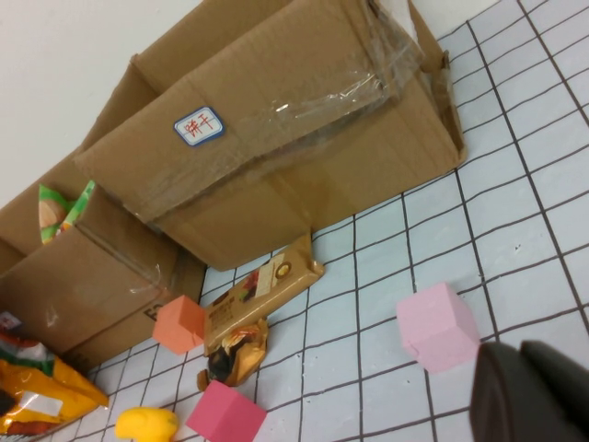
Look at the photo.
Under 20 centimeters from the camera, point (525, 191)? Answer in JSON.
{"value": false}
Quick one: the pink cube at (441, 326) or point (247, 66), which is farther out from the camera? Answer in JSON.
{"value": "point (247, 66)"}
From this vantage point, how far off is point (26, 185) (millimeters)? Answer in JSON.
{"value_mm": 751}
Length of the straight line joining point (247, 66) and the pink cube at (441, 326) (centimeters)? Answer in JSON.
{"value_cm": 21.4}
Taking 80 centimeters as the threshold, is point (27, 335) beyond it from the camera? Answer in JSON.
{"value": false}
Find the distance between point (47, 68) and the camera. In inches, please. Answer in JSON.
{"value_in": 24.9}
